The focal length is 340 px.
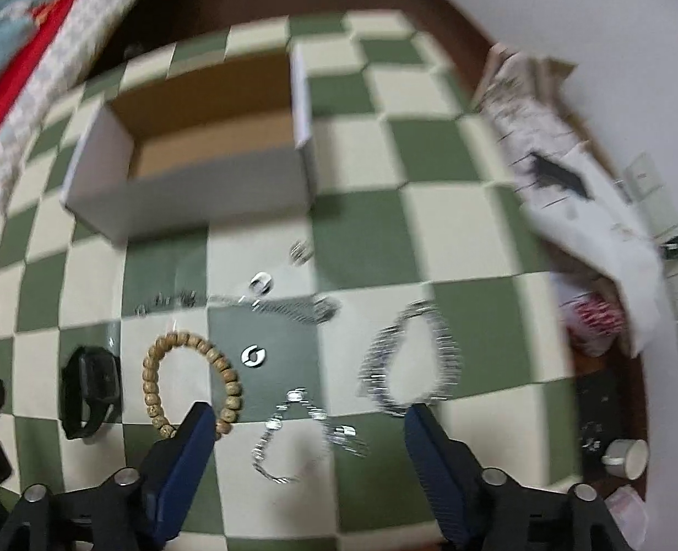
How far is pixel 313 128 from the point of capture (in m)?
0.281

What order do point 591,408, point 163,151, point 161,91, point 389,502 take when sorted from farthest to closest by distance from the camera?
point 591,408 > point 163,151 > point 161,91 > point 389,502

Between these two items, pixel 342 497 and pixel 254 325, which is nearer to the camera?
pixel 342 497

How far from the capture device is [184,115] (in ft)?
0.885

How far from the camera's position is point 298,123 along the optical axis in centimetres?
19.0

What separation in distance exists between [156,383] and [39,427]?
144mm

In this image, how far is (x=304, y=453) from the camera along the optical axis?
0.627 ft

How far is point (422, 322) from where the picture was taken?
0.725 feet

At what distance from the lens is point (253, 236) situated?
9.60 inches

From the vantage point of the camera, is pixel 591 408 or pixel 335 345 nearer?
pixel 335 345

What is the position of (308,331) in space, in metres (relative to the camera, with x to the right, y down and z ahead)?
(-0.020, 0.036, 0.219)

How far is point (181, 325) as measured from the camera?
8.69 inches

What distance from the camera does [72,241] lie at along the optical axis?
0.249 meters

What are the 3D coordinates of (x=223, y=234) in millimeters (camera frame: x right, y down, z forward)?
(-86, -32, 245)

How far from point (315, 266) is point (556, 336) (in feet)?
0.620

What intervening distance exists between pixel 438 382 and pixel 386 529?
104mm

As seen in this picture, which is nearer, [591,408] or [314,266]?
[314,266]

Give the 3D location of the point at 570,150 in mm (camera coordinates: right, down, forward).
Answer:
(530, -302, 608)

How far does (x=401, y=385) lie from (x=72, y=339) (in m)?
0.263

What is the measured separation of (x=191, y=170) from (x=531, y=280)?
0.250 meters

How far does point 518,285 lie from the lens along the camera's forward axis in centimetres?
23.1

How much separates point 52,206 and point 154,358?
0.777 ft

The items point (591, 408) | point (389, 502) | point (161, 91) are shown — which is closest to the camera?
point (389, 502)
